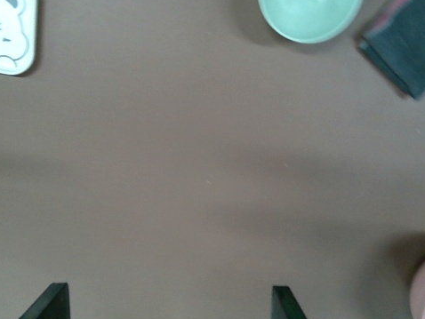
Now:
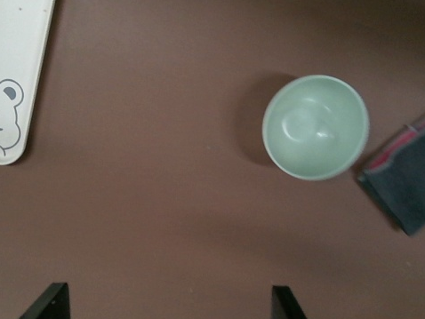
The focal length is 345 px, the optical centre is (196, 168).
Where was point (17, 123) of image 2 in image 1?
[23, 32]
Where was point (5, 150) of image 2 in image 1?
[16, 61]
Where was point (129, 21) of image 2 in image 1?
out of view
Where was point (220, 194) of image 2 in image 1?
[226, 79]
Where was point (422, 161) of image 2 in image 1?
[423, 16]
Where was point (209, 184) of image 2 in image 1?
[214, 70]
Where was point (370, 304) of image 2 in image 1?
[384, 176]
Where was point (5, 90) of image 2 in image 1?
out of view
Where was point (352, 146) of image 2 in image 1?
[349, 4]
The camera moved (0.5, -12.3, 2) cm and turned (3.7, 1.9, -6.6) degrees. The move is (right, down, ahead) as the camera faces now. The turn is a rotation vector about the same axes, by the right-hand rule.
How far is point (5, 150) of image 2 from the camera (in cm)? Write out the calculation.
Same point in image 1: (16, 61)
Lens distortion: small
Without the rotation = (16, 61) rotated by (-3.7, -1.9, 6.6) degrees = (17, 63)
Shift in y = 63 - 150 = -87 px
Pixels from centre = 63 - 168 = -105 px
Depth = (focal length * move down - pixels from centre * move ahead) / shift = (345 * (-12.3) - (-105) * 2) / (-87) = (-4243.5 - (-210)) / (-87) = -4033.5 / (-87) = 46.4 cm
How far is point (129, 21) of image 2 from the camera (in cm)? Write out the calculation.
Same point in image 1: out of view, so can't triangulate
Depth: about 42.1 cm
